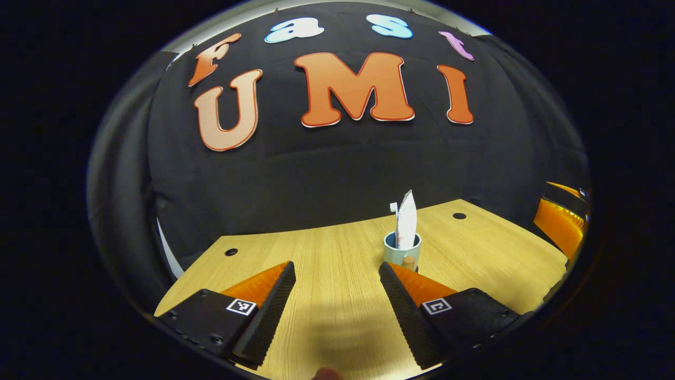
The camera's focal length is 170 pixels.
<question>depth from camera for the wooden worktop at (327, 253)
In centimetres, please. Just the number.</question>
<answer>50.9</answer>
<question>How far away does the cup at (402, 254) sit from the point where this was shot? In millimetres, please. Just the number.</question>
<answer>311</answer>
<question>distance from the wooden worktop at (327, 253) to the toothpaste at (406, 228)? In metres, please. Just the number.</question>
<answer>0.295</answer>
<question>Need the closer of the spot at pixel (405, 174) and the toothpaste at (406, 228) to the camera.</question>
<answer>toothpaste at (406, 228)</answer>
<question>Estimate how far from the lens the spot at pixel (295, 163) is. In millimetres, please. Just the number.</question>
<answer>518</answer>
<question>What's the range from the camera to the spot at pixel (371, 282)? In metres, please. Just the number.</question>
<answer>0.356</answer>
